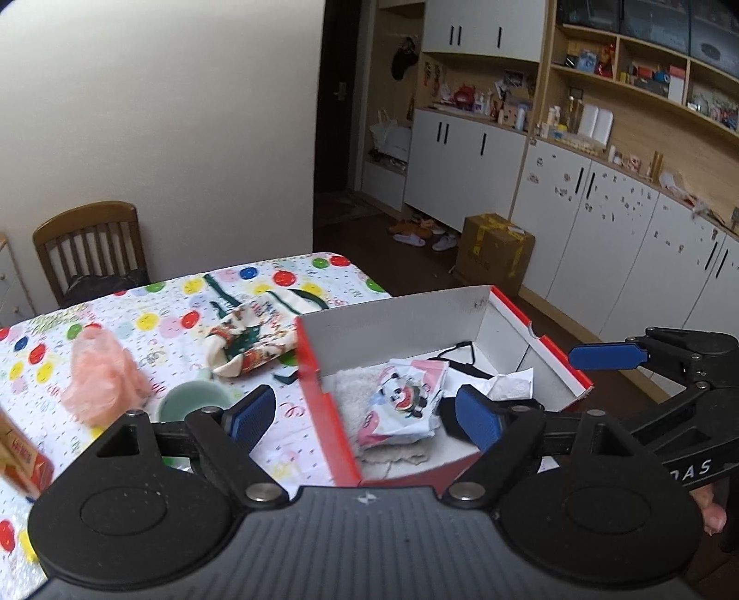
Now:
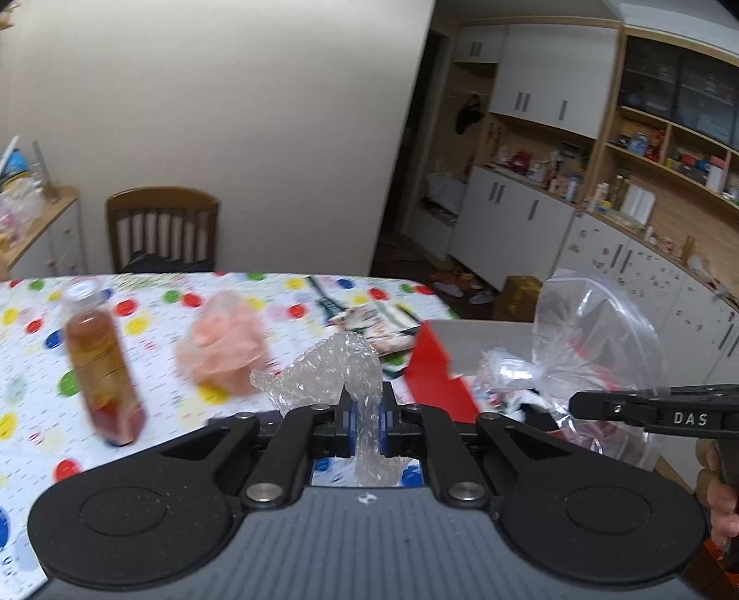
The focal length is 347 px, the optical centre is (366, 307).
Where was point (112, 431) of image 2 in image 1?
[25, 491]
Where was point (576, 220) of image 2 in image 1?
[531, 149]
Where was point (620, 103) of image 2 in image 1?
[560, 22]
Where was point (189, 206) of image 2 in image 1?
[109, 219]
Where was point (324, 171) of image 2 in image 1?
[240, 148]
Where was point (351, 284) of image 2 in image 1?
[255, 272]
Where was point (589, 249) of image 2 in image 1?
[549, 177]
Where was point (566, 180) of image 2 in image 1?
[515, 109]
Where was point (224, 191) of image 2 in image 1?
[140, 195]
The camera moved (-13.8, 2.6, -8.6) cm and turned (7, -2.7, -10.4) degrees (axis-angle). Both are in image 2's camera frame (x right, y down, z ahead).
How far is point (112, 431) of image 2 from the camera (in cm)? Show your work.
Match in image 1: (25, 491)
Lens distortion: too large to triangulate
Depth by eye ≈ 27.1 cm
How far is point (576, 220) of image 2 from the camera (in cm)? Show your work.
Match in image 1: (531, 149)
Lens distortion: too large to triangulate
Depth by eye ≈ 171.5 cm
